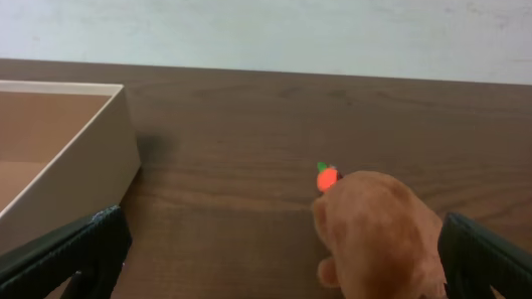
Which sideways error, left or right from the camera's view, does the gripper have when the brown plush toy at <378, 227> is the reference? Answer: Left
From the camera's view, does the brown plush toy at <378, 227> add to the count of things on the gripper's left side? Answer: No
